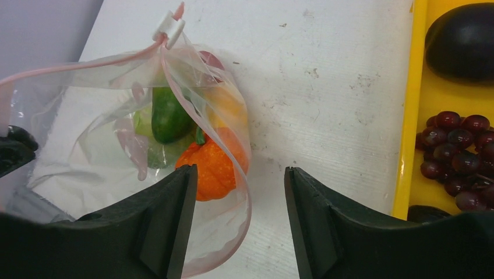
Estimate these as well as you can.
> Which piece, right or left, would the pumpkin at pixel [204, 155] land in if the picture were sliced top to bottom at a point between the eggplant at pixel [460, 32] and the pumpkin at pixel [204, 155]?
left
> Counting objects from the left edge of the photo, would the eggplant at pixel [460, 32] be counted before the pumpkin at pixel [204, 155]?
no
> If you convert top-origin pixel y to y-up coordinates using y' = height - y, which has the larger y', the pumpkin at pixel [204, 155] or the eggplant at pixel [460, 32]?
the eggplant
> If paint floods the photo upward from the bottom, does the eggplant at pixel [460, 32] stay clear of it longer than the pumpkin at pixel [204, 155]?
yes
